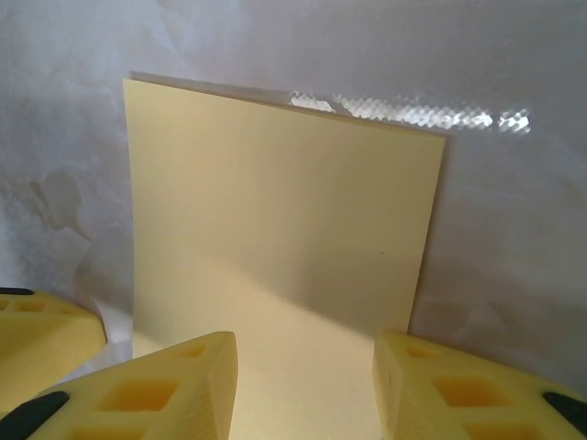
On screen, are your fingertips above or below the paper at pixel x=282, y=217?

below

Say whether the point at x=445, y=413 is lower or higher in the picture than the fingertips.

lower

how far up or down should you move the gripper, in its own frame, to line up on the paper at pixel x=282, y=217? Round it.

up by 1 in

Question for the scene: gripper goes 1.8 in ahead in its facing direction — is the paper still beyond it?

no

